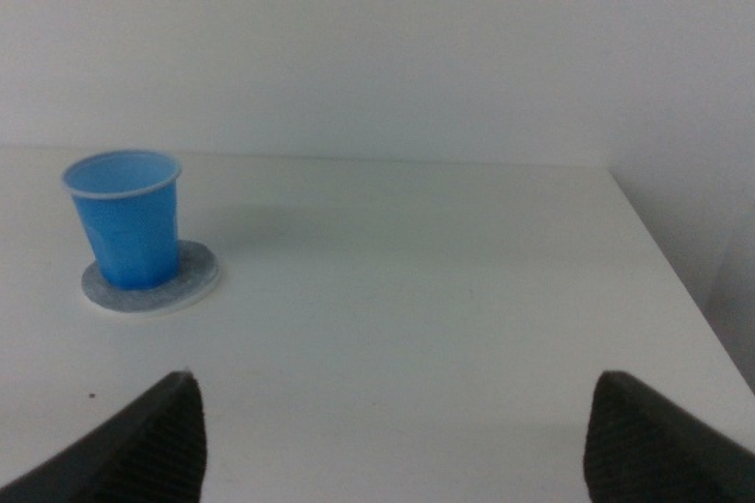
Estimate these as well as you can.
- Compute the distance along the gripper's forward axis from the finger tips to the cup at <126, 220>. Measure in cm. Reply in plain English.
- I'd say 26.4cm.
- how much do we shift the wrist sideways to center the fingers on the cup at <126, 220>
Measure in cm. Reply in plain English.
- Around 15.0cm to the left.
